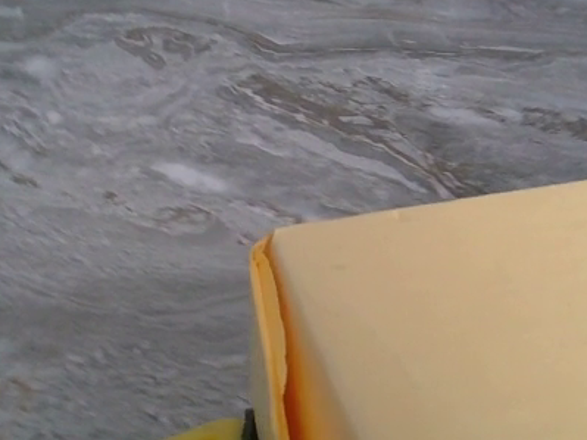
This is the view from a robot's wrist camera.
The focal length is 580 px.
- What depth does the camera see pixel (139, 353) at in centimeters?
- Approximately 17.2 cm.
- Could you check which is nearer to the camera, pixel (431, 345) or pixel (280, 162)?
- The nearer one is pixel (431, 345).
- Give me the range from the camera to pixel (403, 330). Report lengths in centimeters.
- Depth: 7.2 cm.
- What's the camera's distance to pixel (161, 90) in centimeters?
- 28.4 cm.
- Which one's further back, pixel (512, 164) or pixel (584, 121)?
- Pixel (584, 121) sits farther back.
- Distance between pixel (431, 345) and pixel (280, 162) please
Report lengths in centimeters.
- About 19.0 cm, straight-line.
